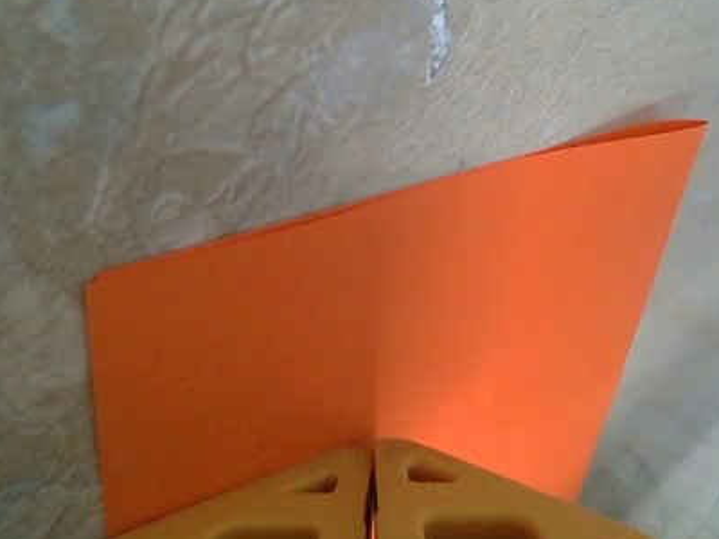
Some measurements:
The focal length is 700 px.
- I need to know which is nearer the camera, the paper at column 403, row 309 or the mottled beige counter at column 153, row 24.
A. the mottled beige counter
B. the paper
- A. the mottled beige counter
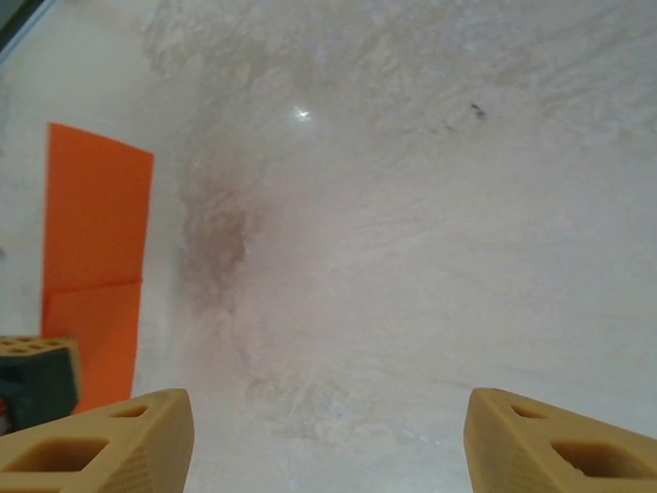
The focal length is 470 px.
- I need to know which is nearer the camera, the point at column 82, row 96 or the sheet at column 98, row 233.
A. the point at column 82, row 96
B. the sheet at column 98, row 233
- B. the sheet at column 98, row 233
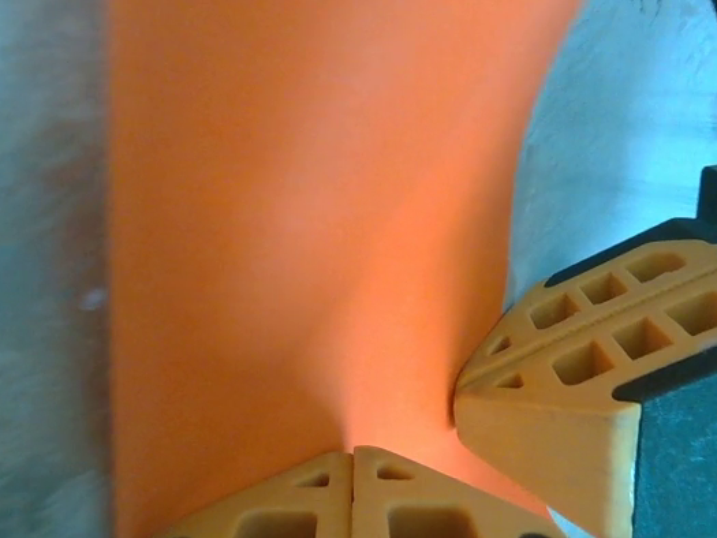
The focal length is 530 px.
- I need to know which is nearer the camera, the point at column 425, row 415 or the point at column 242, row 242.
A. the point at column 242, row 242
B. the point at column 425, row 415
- A. the point at column 242, row 242
